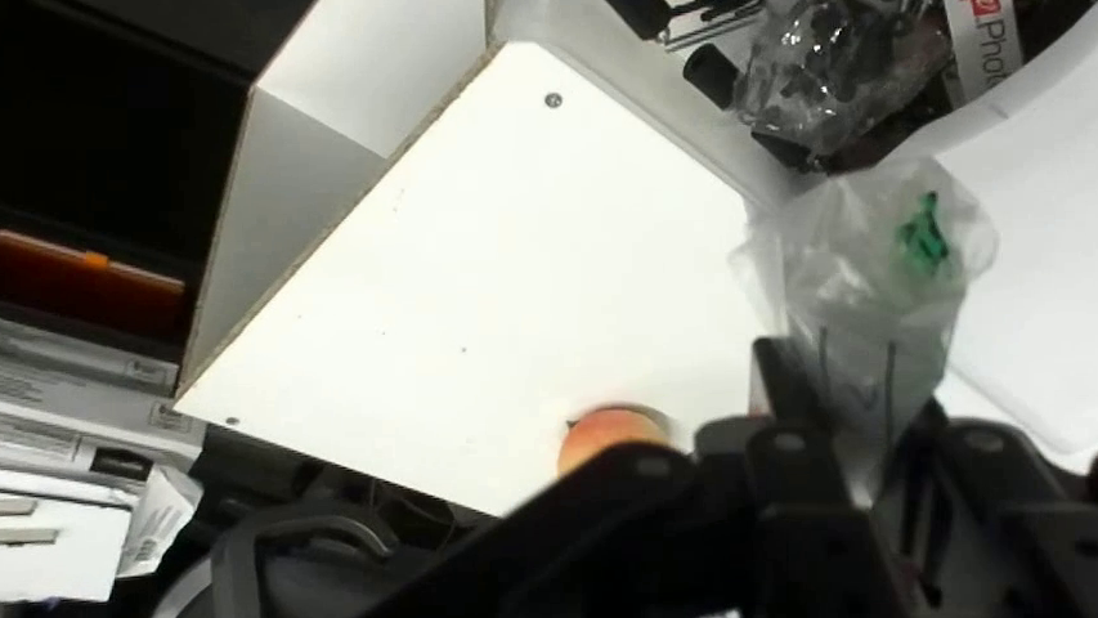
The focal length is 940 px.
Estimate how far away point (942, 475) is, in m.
0.123
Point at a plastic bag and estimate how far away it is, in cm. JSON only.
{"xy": [893, 281], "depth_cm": 14.7}
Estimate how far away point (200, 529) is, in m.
1.327
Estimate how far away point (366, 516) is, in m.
1.432
